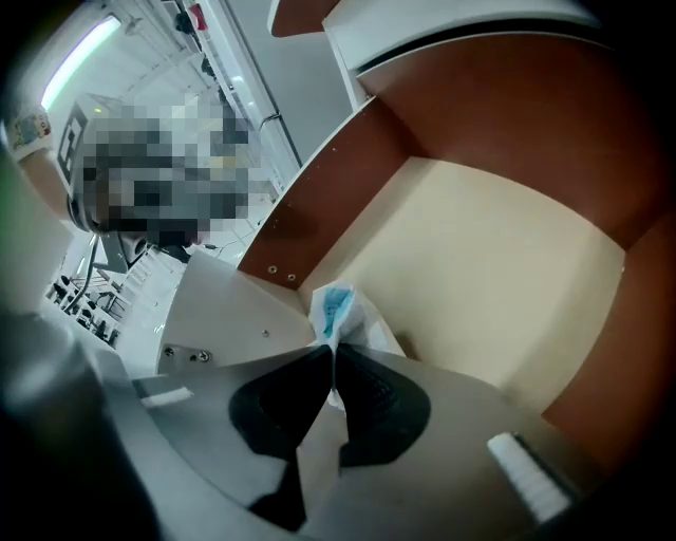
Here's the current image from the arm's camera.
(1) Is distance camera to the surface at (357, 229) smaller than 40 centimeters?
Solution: yes
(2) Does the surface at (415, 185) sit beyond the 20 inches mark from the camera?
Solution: no
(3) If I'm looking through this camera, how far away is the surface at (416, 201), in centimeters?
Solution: 16.3 centimeters
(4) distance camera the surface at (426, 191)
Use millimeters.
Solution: 157 millimeters
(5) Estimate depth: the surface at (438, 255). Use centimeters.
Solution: 13.4 centimeters
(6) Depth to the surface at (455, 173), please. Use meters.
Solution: 0.138 meters
